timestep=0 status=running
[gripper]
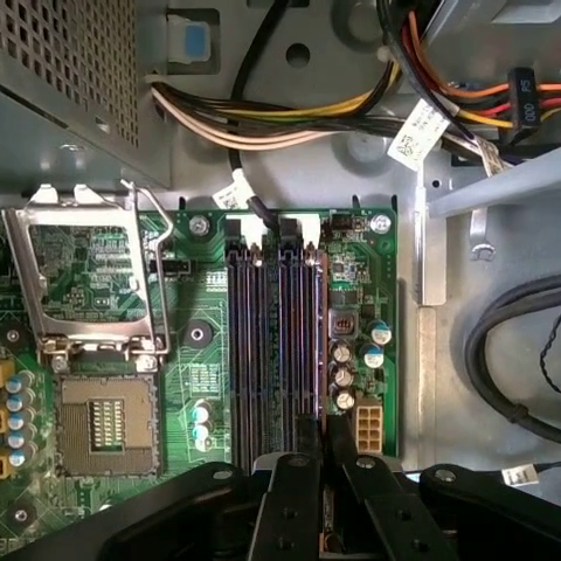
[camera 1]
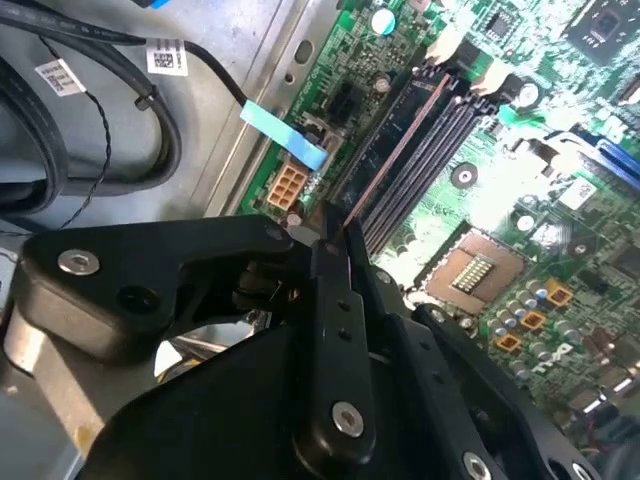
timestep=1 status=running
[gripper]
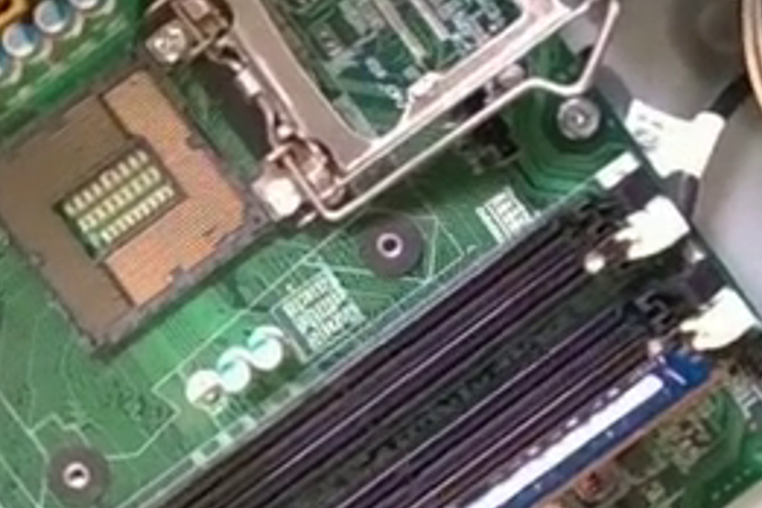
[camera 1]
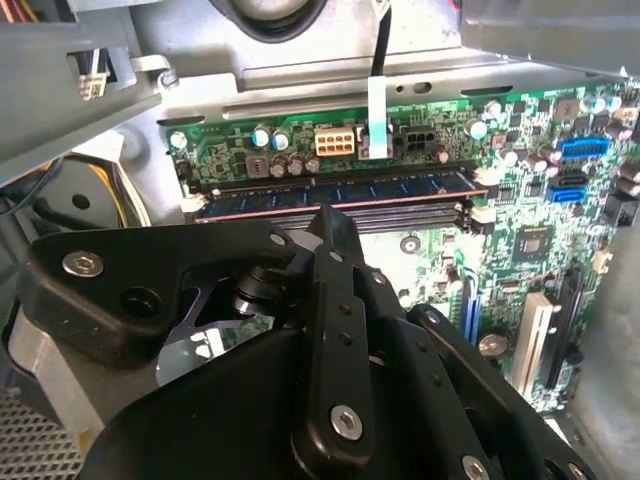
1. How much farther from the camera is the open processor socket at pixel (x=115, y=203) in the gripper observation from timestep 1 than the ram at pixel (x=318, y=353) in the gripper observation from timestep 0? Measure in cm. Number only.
4.1
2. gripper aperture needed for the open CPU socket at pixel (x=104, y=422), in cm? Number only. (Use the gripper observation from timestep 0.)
4.0
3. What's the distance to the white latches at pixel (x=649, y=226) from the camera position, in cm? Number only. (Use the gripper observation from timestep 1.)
20.3
